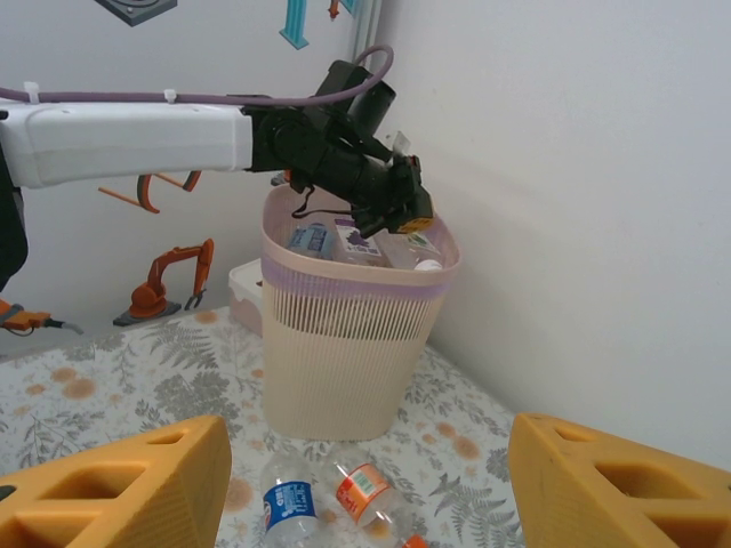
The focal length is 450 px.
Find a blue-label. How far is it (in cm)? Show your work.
Pixel: (288, 501)
Endpoints: (264, 510), (310, 496)
Apparent span = sqrt((310 - 264)^2 + (510 - 496)^2) = 48 px
True span: about 5.2 cm
Depth = focal length * true span / apparent span = 450 * 5.2 / 48 = 48.8 cm
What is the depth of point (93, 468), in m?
0.071
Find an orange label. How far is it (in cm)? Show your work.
Pixel: (363, 484)
Endpoints: (344, 507), (379, 472)
Apparent span = sqrt((379 - 344)^2 + (507 - 472)^2) = 49 px
True span: about 5.6 cm
Depth = focal length * true span / apparent span = 450 * 5.6 / 49 = 51.4 cm
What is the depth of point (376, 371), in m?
0.573
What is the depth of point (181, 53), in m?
0.679
